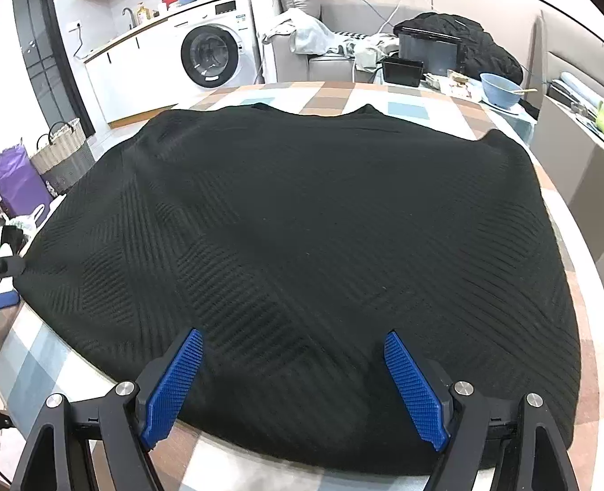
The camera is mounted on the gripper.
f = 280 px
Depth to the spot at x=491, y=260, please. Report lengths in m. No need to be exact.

Seen from the camera, the spot at x=491, y=260 lies at a depth of 0.16m.

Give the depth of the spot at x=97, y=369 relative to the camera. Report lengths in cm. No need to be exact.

The spot at x=97, y=369 sits 14cm from the camera.

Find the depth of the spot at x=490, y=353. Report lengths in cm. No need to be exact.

The spot at x=490, y=353 sits 12cm from the camera.

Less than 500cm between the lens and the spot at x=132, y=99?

Yes.

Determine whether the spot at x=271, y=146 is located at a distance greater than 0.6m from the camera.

No.

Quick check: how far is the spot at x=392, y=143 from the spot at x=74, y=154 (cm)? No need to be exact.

Straight-line distance, the spot at x=392, y=143 to the spot at x=74, y=154: 178cm.

